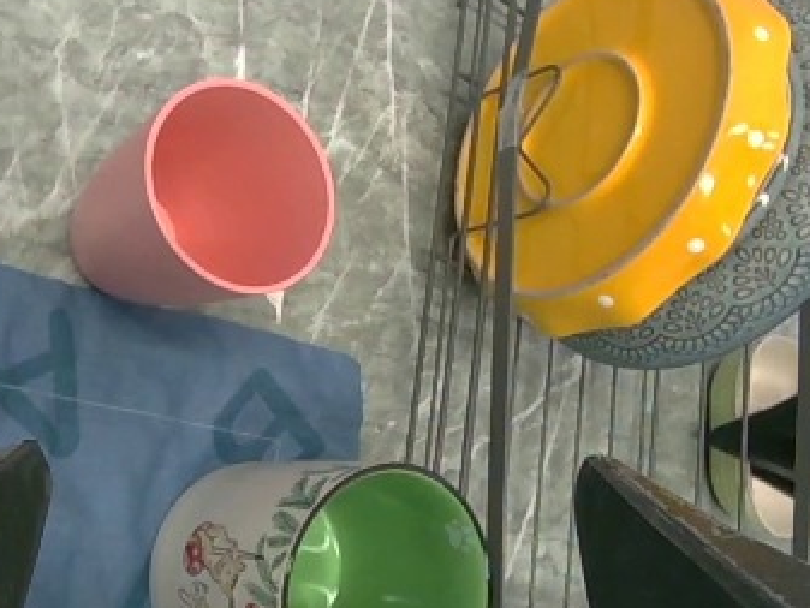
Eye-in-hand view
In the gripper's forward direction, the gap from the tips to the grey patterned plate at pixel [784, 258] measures 21.8 cm.
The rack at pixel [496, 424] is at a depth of 42.0 cm.
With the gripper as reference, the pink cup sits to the left.
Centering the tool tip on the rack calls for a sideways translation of 7.1 cm to the right.
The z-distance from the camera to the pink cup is 40.3 cm.
